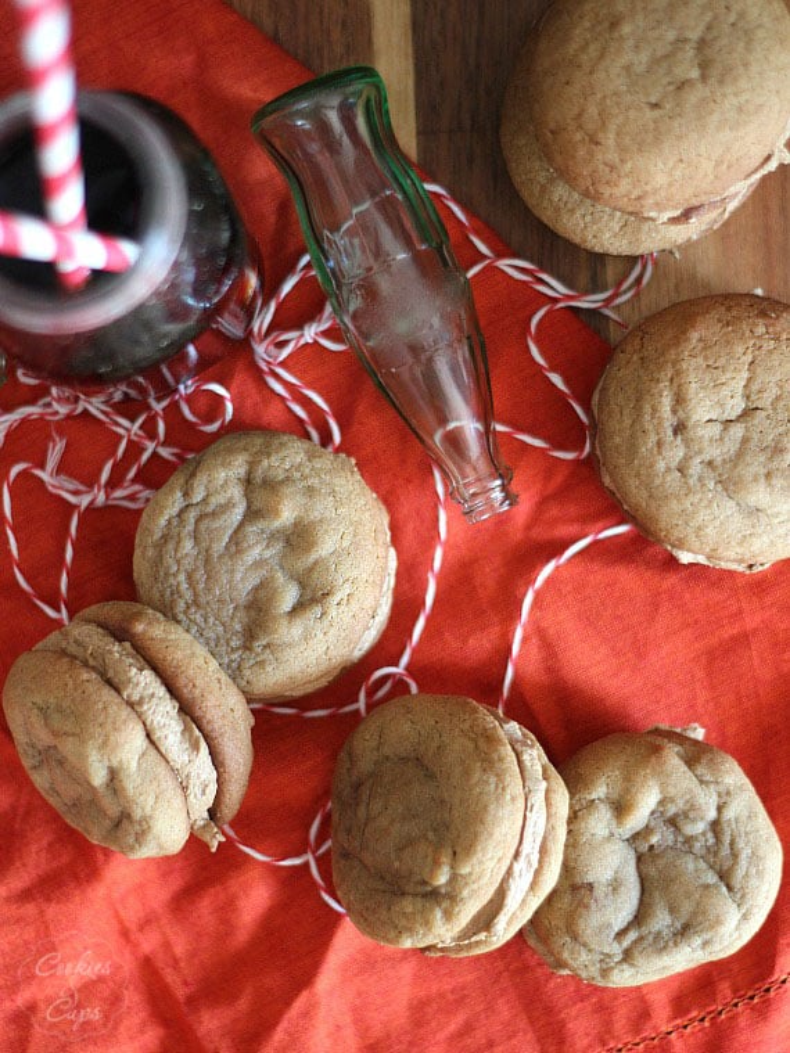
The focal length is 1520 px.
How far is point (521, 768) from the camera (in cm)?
43.7
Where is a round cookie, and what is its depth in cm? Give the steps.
Position in the image: (270, 561)
Edges: (185, 464), (356, 658)
Apparent size = sqrt((356 - 185)^2 + (658 - 464)^2) = 259 px
Physical size: about 7.7 cm
Distance = focal length * physical size / apparent size = 1520 * 7.7 / 259 = 45.2 cm
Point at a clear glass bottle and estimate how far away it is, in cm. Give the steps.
Position in the image: (390, 275)
Edges: (306, 83), (494, 511)
Apparent size = sqrt((494 - 306)^2 + (511 - 83)^2) = 467 px
Physical size: about 13.2 cm
Distance = focal length * physical size / apparent size = 1520 * 13.2 / 467 = 43.0 cm
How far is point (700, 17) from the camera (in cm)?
42.0
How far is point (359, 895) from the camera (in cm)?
44.6
